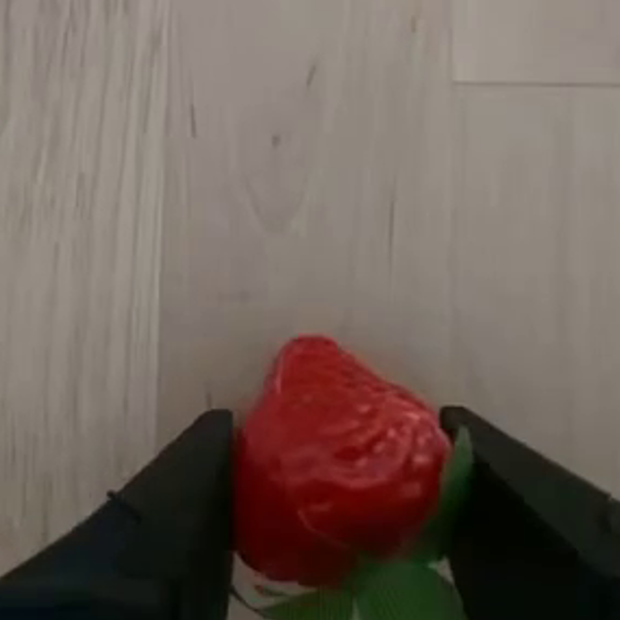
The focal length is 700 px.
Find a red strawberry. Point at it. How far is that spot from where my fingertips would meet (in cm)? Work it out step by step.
Where the fingertips would meet: pixel (334, 441), depth: about 10.9 cm
Red strawberry: pixel (342, 453), depth: about 8.9 cm
Ahead = object depth - fingertip depth = 8.9 - 10.9 = -2.0 cm
Right of the fingertips: about -0.1 cm
Down from the fingertips: about -0.2 cm
Straight-line distance = sqrt(ahead^2 + right^2 + down^2) = sqrt((-2.0)^2 + (-0.1)^2 + (-0.2)^2) = 2.0 cm
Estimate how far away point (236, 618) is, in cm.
11.8
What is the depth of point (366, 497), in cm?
8.7
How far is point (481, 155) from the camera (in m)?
0.12
